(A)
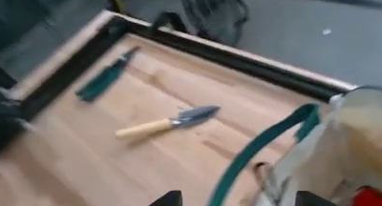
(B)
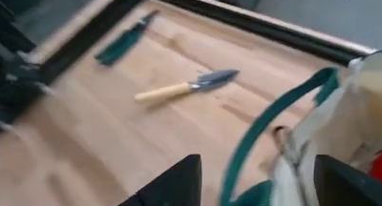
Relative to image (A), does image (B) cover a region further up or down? down
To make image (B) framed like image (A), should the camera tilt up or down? up
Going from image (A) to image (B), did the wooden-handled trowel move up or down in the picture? up
